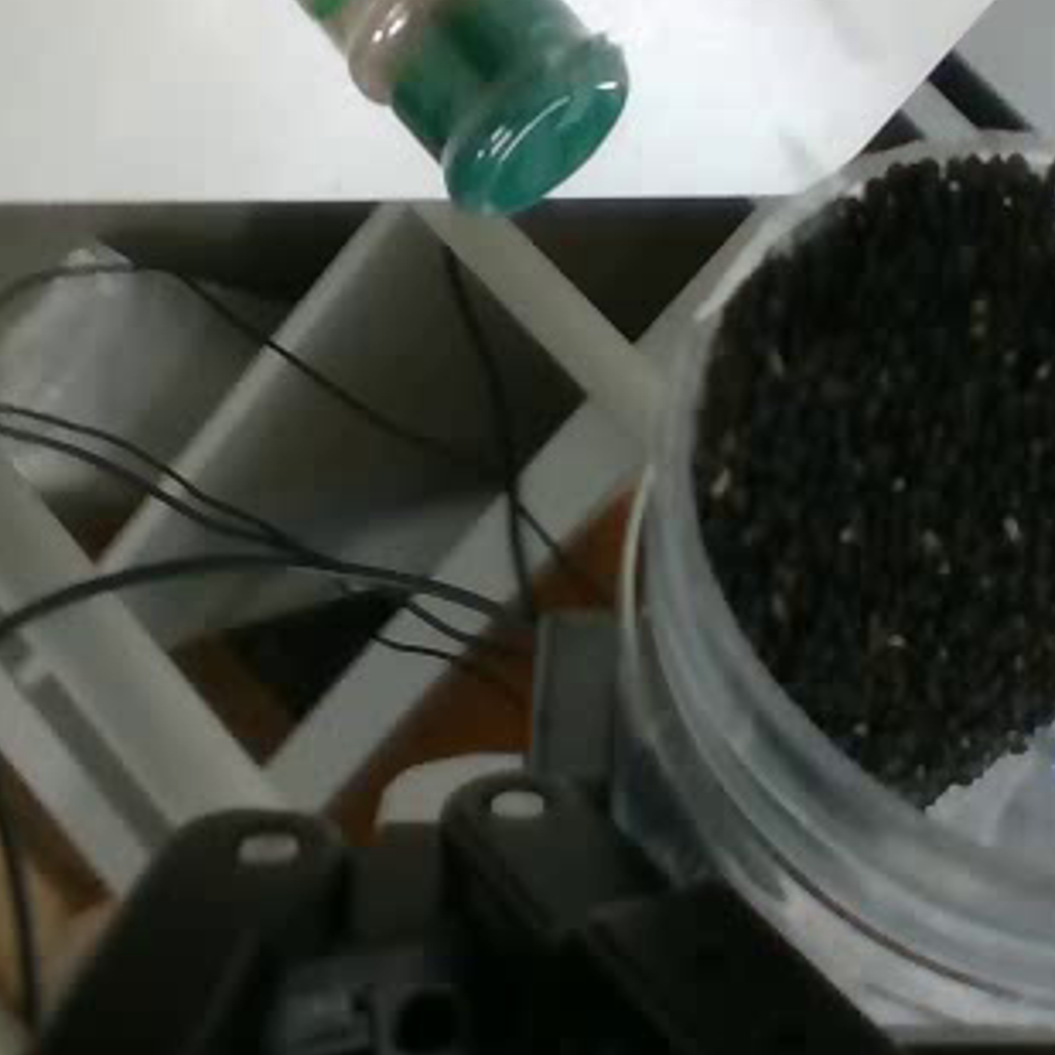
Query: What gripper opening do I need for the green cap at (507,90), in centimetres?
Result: 3.4 cm
